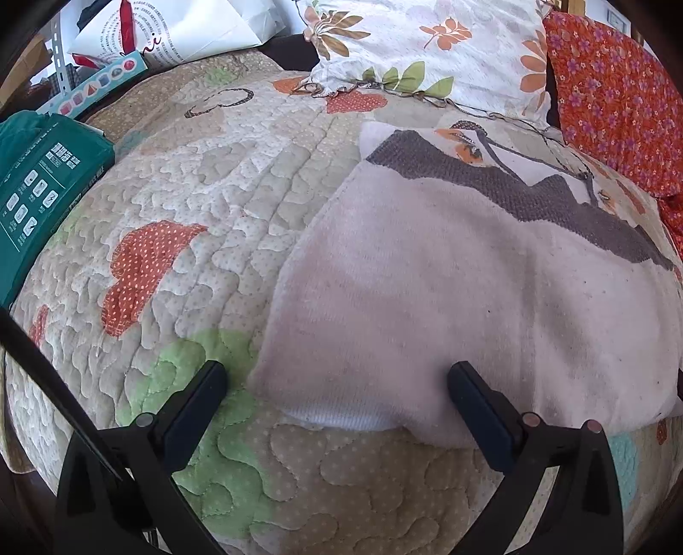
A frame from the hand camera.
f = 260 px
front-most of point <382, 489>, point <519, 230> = point <382, 489>
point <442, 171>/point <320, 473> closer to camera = point <320, 473>
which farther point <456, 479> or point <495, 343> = point <495, 343>
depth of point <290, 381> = 100mm
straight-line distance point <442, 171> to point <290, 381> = 169mm
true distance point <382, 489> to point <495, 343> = 82mm
